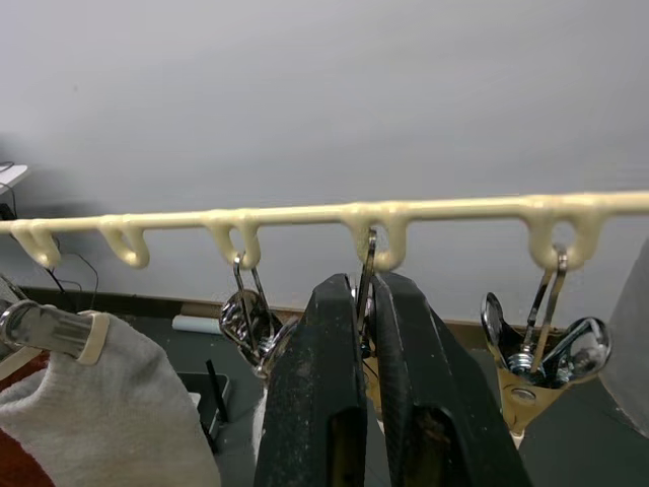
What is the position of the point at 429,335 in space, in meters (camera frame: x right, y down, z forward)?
(0.020, 0.017, 0.073)

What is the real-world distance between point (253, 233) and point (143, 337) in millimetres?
122

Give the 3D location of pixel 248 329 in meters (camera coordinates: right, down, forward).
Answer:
(-0.021, 0.025, 0.112)

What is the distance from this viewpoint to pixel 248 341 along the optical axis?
0.370 ft

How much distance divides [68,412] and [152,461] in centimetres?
5.7

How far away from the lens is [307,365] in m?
0.066

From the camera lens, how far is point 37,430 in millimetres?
165

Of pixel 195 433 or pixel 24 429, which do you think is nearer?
pixel 24 429

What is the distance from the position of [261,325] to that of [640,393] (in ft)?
3.533

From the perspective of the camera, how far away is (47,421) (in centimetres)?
16.6

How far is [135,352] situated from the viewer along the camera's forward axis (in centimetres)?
19.0

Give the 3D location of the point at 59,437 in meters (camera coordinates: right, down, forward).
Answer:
(-0.115, 0.086, 0.171)

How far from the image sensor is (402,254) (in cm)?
10.3

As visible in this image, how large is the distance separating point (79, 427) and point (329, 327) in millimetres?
162

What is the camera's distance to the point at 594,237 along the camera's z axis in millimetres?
94

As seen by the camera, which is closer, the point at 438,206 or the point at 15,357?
the point at 438,206

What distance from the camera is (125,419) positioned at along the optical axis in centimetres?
18.5

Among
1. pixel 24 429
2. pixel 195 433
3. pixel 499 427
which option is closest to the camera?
pixel 499 427

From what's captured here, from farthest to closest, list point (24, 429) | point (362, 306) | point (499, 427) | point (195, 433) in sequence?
point (195, 433), point (24, 429), point (362, 306), point (499, 427)

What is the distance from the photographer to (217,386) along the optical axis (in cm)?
88.2

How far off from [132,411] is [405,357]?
170 millimetres
